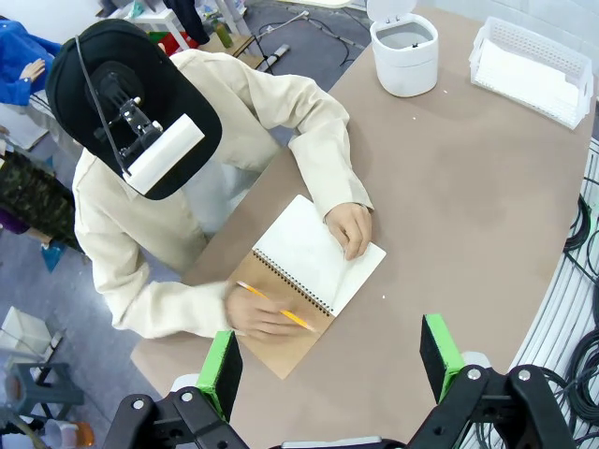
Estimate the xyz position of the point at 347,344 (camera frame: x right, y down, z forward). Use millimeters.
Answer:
(78, 186, 526)

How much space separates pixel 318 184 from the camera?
58.6 centimetres

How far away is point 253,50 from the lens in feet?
6.997

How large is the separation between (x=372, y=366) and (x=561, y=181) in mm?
503

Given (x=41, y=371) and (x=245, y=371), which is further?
(x=41, y=371)

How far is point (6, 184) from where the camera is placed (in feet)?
3.723

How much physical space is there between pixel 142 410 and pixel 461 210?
0.588 m

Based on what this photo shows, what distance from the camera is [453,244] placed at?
21.32 inches

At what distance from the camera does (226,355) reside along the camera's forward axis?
4.63 inches

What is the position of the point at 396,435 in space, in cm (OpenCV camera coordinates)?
(15.2, 32.2, 45.0)

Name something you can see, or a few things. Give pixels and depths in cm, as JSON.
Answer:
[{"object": "yellow pencil", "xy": [288, 314], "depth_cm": 54.7}, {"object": "white latticed basket", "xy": [543, 45], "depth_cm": 57.9}, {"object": "spiral notebook", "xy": [314, 271], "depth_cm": 58.4}, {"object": "paper", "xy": [529, 76], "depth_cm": 61.5}, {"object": "small white bin", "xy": [404, 51], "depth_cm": 56.4}]

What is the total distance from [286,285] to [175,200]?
259mm

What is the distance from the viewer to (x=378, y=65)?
64.8 centimetres

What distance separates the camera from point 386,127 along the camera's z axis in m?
0.661

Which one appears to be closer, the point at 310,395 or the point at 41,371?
the point at 310,395

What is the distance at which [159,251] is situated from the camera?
0.634 meters

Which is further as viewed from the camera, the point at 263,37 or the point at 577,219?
the point at 263,37

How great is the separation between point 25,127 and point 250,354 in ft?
11.725
